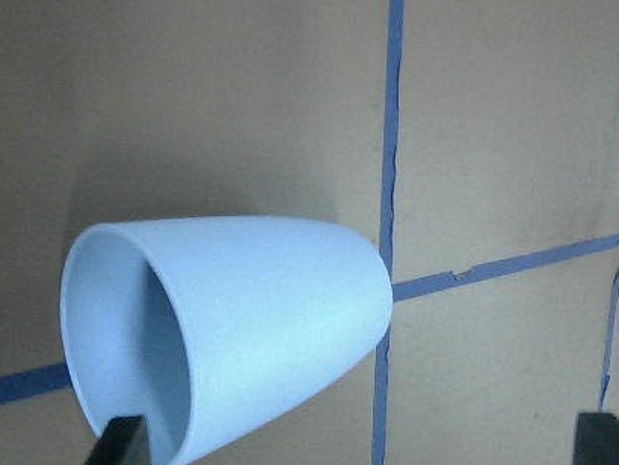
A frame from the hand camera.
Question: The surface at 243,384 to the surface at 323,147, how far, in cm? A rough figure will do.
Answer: The surface at 243,384 and the surface at 323,147 are 14 centimeters apart.

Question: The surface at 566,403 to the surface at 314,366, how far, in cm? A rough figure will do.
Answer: The surface at 566,403 and the surface at 314,366 are 33 centimeters apart.

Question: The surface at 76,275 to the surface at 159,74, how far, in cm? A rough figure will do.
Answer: The surface at 76,275 and the surface at 159,74 are 8 centimeters apart.

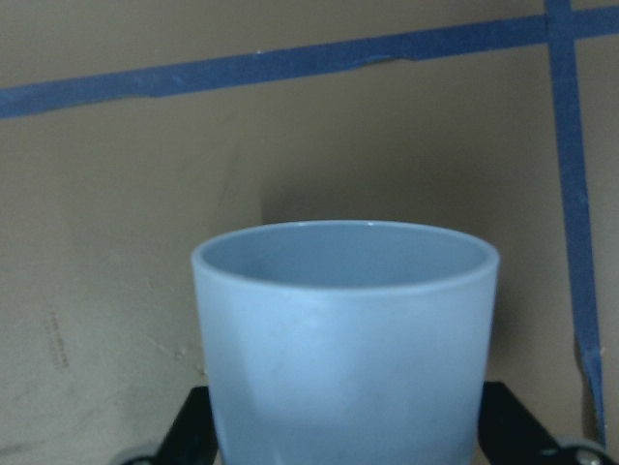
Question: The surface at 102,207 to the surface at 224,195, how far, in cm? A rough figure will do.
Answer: The surface at 102,207 and the surface at 224,195 are 4 centimeters apart.

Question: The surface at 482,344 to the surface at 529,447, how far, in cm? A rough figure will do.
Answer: The surface at 482,344 and the surface at 529,447 are 3 centimeters apart.

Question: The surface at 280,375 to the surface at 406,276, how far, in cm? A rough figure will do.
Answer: The surface at 280,375 and the surface at 406,276 are 7 centimeters apart.

